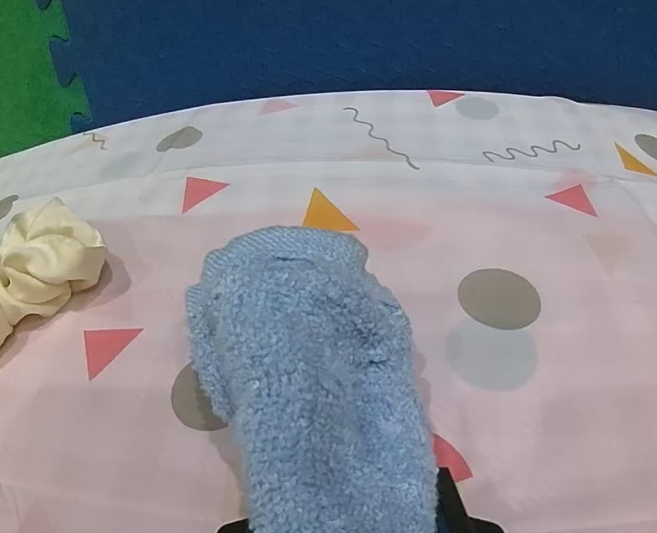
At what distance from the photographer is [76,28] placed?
31.5 centimetres

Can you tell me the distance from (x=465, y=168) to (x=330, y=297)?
0.167 meters

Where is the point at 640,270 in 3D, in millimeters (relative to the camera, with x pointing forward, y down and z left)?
(175, -4, -132)

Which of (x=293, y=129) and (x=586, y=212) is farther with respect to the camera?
(x=293, y=129)

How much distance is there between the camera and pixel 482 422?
0.129 meters

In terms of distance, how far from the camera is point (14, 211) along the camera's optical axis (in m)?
0.274

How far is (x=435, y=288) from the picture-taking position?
0.574ft

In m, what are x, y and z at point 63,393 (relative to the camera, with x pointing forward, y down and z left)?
(0.154, 0.042, 0.098)

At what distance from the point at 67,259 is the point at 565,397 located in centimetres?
19.3

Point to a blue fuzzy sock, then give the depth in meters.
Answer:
[316,394], 0.087 meters

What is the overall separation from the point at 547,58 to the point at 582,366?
260mm

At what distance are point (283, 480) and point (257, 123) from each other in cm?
26.3

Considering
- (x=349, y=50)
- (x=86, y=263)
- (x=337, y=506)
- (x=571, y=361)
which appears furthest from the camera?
(x=349, y=50)

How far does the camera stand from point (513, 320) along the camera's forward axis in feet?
0.521

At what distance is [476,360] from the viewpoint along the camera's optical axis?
14.7 centimetres

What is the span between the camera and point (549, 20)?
287 mm

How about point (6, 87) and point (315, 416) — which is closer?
point (315, 416)

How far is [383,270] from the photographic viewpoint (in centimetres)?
18.5
